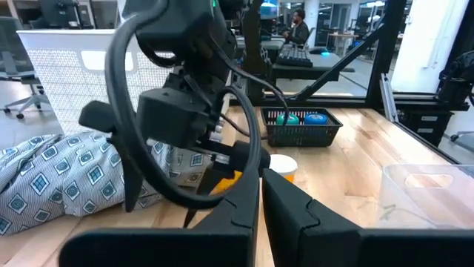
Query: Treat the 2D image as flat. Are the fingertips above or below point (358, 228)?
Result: In the 2D image, the fingertips are above point (358, 228).
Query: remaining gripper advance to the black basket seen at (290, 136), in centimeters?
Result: It's 36.1 cm.
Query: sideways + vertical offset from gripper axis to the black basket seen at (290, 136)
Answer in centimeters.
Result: The gripper should go 9.3 cm right and 11.1 cm down.
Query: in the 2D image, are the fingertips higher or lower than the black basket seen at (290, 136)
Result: The fingertips are lower in the 2D image.
